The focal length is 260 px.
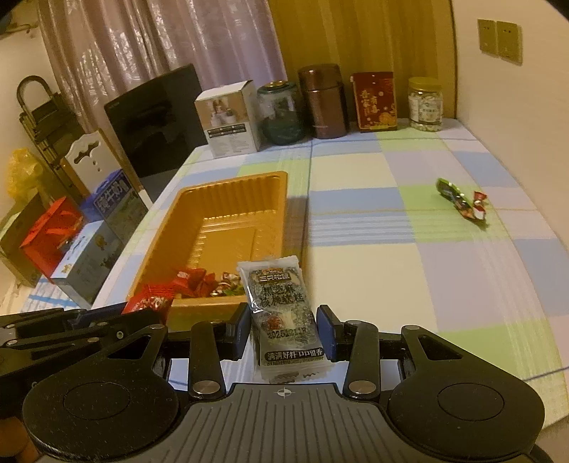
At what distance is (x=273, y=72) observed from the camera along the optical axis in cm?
128.2

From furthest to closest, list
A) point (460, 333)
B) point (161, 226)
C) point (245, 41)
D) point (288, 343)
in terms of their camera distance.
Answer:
point (245, 41), point (161, 226), point (460, 333), point (288, 343)

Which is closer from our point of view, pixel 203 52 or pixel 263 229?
pixel 263 229

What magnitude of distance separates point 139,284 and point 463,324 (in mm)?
420

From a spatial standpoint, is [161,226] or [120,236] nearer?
[161,226]

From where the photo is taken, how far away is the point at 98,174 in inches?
46.75

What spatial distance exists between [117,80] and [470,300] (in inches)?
82.57

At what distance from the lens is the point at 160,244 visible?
15.31 inches

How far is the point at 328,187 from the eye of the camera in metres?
0.499

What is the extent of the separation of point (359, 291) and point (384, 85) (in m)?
0.523

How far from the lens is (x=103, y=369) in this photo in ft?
0.181

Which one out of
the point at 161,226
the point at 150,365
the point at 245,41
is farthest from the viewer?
the point at 245,41

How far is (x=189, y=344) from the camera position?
0.086 m

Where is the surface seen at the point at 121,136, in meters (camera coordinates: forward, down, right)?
(0.864, -0.446, -0.648)

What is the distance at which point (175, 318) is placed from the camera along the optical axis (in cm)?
33.6

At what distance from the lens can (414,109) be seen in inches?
22.41

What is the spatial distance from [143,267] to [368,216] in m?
0.357

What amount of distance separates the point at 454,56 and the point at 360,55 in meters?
0.288

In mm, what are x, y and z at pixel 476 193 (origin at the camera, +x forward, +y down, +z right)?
(368, -95, 340)

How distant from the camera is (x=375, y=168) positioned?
51.2cm

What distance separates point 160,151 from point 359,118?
73.4 centimetres

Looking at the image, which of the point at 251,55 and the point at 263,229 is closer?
the point at 263,229

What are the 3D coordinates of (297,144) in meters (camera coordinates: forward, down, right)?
(0.669, -0.274, 0.042)
